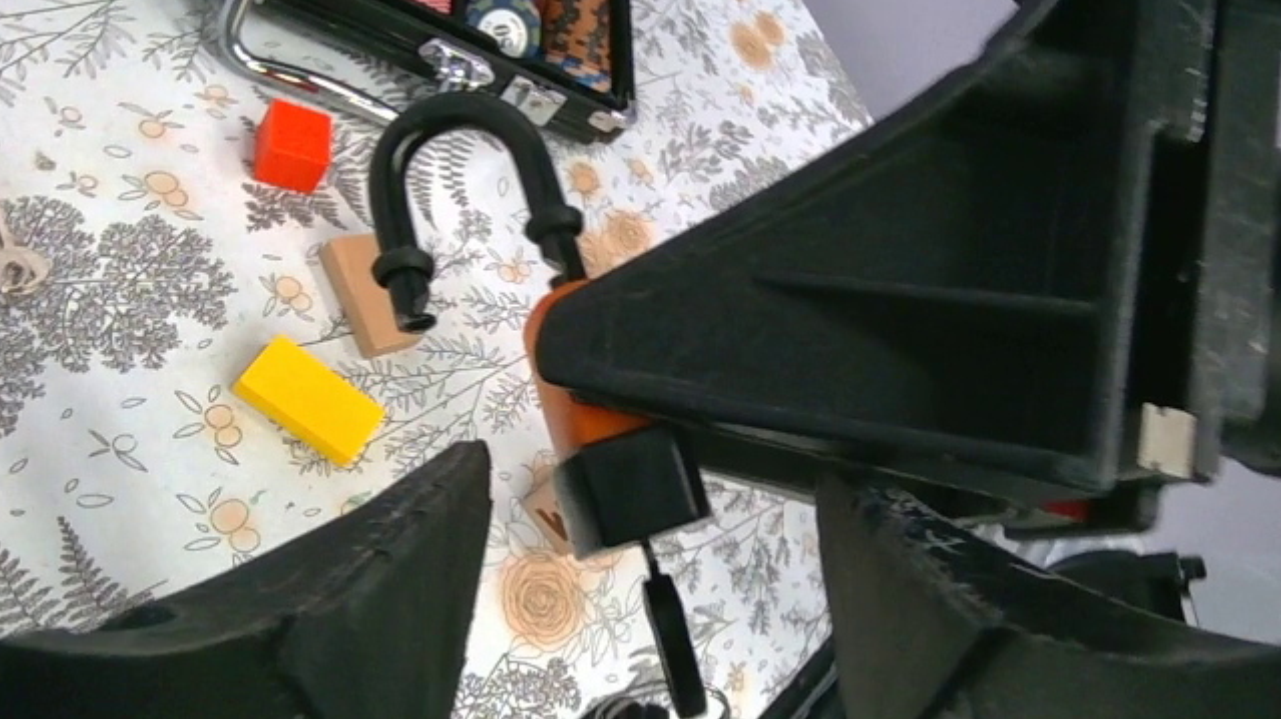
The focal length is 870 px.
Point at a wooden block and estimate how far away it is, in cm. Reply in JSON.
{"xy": [351, 251], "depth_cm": 35.4}
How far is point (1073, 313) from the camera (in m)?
0.12
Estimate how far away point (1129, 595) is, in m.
0.40
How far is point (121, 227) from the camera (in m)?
0.31
